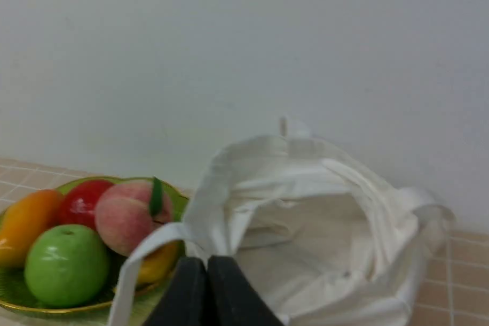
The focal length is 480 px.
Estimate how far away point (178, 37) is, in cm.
59.6
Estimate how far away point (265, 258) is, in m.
0.56
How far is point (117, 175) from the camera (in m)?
0.75
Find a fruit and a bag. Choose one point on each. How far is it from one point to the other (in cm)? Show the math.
Fruit: at (68, 258), depth ≈ 46.9 cm
Bag: at (331, 237), depth ≈ 57.4 cm
Gap across the image ≈ 28.6 cm
Depth gap = 57.4 - 46.9 = 10.5 cm
Total distance = √(gap across the image² + depth gap²) = √(28.6² + 10.5²) = 30.5 cm
